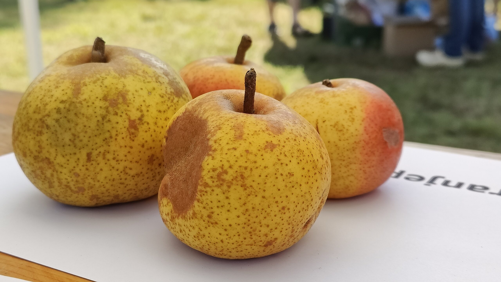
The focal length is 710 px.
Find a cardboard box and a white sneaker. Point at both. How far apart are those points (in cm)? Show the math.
Cardboard box: pixel (407, 35), depth ≈ 449.1 cm
White sneaker: pixel (438, 59), depth ≈ 420.7 cm
Difference across the image ≈ 21.8 cm
Depth difference = 449.1 − 420.7 = 28.4 cm
Distance = √(difference across the image² + depth difference²) = √(21.8² + 28.4²) = 35.8 cm
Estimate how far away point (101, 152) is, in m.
1.622
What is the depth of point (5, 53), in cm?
471.6
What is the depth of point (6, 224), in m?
1.630
